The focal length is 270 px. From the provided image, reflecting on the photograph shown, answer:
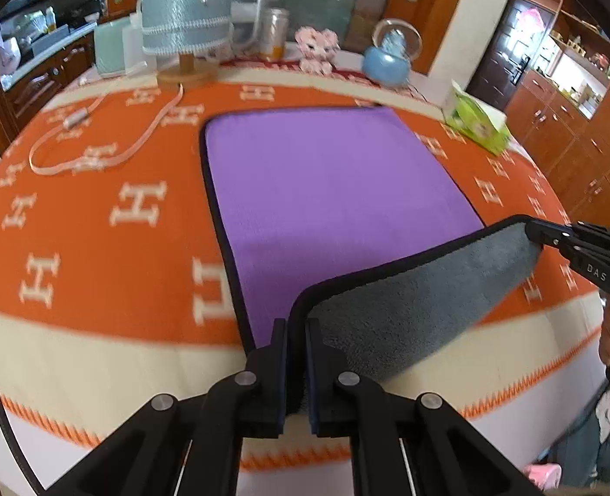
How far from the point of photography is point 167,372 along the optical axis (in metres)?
0.138

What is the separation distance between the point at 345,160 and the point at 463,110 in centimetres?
31.4

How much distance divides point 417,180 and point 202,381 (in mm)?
286

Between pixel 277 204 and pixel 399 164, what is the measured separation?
0.540 feet

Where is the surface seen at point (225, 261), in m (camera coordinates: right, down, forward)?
(-0.056, 0.010, 0.184)

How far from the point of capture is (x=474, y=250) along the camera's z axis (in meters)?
0.177

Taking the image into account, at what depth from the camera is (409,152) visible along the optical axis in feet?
1.017

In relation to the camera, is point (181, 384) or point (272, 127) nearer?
point (181, 384)

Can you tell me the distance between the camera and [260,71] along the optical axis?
387 mm

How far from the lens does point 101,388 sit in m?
0.118

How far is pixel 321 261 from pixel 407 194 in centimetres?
13.3

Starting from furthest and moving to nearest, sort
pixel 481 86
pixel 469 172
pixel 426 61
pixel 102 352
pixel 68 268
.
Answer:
1. pixel 481 86
2. pixel 426 61
3. pixel 469 172
4. pixel 68 268
5. pixel 102 352

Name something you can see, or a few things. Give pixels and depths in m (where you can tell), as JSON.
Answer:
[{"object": "grey lamp", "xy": [186, 13]}, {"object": "pink cable", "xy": [114, 161]}, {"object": "orange table cover", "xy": [88, 226], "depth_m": 0.176}, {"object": "wooden cabinet", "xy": [566, 134]}, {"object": "towel", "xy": [327, 182], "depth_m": 0.245}]

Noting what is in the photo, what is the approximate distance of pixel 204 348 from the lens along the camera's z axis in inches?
5.99

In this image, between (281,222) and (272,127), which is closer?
(281,222)

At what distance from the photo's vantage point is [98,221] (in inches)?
7.14

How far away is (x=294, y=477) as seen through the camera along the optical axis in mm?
118

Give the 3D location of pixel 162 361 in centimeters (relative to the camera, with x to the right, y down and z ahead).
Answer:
(-9.0, 7.1, 14.1)
